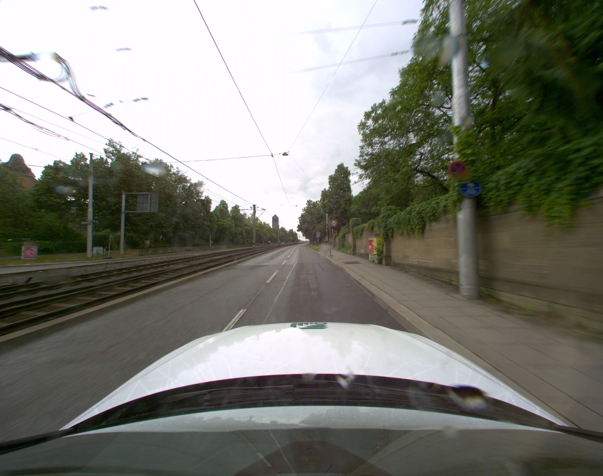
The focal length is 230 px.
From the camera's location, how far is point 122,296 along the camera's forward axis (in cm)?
671

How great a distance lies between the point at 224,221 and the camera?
57.8 metres

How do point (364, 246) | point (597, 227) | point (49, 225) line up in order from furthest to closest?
point (49, 225)
point (364, 246)
point (597, 227)

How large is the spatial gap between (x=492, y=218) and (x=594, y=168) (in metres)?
2.03

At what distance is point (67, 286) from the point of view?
8.20 metres

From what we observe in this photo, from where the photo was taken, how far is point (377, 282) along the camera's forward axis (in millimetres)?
6890

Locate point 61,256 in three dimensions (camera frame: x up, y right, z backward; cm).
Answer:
(-187, -2289, -2114)

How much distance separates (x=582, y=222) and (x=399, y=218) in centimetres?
637

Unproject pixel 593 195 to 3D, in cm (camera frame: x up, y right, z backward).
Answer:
(56, 398, -312)

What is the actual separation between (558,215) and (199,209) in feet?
151

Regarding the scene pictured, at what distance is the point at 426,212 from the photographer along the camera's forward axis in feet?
24.4

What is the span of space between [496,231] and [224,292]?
6846mm

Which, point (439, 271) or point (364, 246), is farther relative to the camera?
point (364, 246)

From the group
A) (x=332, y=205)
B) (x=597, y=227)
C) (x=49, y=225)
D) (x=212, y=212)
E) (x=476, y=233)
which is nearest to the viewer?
(x=597, y=227)

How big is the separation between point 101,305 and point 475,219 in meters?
9.01

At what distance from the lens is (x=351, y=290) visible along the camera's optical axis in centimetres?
682

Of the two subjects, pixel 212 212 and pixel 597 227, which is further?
pixel 212 212

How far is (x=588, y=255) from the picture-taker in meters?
3.23

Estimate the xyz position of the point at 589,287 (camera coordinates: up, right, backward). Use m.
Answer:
(-0.72, 4.06, -3.23)

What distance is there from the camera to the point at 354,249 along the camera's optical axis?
66.7ft

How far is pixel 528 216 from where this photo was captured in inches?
161

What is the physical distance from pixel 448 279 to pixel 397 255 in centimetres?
404

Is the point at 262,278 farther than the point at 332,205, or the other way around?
the point at 332,205
